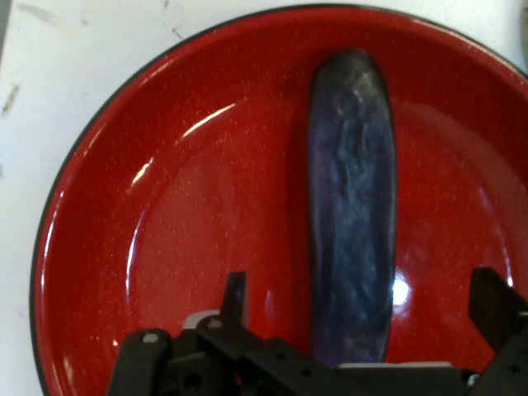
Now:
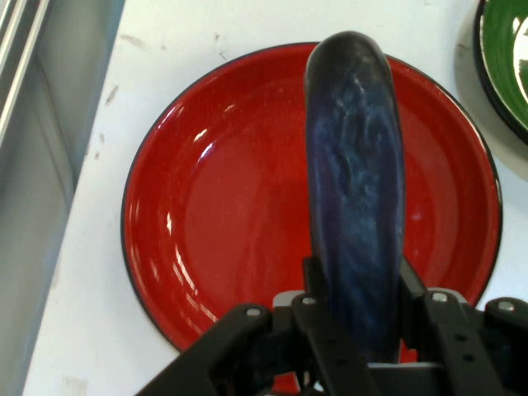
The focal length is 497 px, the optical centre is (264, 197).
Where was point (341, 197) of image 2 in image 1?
moved
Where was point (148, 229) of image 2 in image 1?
[78, 320]
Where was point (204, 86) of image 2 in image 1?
[151, 82]
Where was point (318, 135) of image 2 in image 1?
moved
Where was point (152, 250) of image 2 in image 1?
[86, 354]
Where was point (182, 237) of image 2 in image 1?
[135, 322]
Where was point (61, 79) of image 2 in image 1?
out of view
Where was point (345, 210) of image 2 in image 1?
moved
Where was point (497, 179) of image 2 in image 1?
out of view
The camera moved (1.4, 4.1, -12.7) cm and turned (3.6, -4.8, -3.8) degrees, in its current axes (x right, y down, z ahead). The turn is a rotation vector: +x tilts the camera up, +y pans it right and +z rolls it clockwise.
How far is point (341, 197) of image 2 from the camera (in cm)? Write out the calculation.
In image 1: it moved, so can't triangulate
Depth by eye: about 15.2 cm
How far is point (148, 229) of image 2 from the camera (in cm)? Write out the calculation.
In image 1: (78, 320)
Lens distortion: small
Corrected for the turn = (78, 320) rotated by (-3.6, 4.8, 3.8) degrees = (113, 339)
Parallax in y = 339 - 229 = 110 px
Pixels from centre = 339 - 197 = 142 px
Depth = (focal length * move down - pixels from centre * move ahead) / parallax = (497 * 4.1 - 142 * (-12.7)) / 110 = (2037.7 - (-1803.4)) / 110 = 3841.1 / 110 = 34.9 cm
